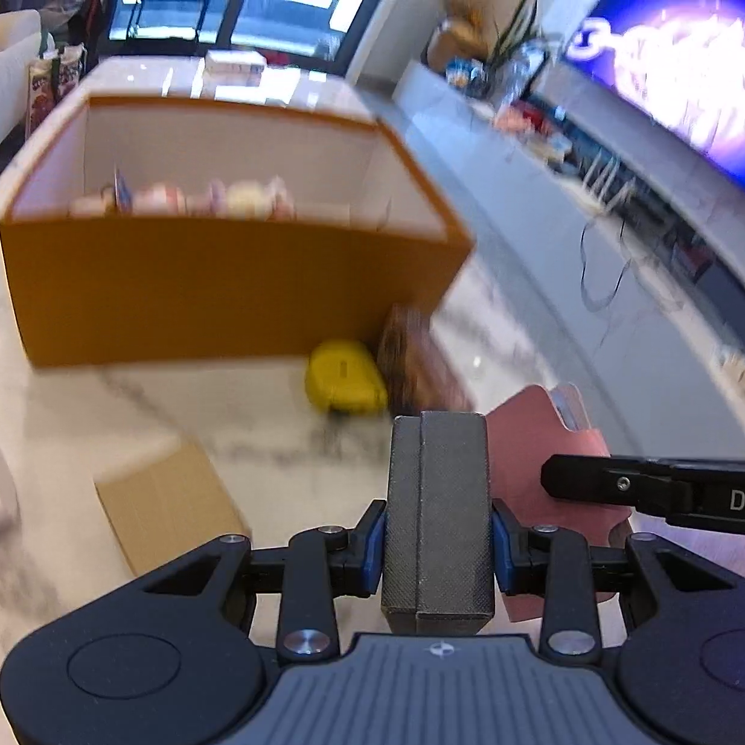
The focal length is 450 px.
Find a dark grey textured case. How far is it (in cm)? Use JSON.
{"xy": [436, 581], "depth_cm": 12.2}
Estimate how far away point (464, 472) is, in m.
0.14
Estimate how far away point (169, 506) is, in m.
0.17
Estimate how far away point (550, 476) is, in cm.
17.2
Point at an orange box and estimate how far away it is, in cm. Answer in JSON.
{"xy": [114, 287], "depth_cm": 19.5}
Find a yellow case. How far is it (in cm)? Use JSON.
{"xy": [342, 380], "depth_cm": 29.6}
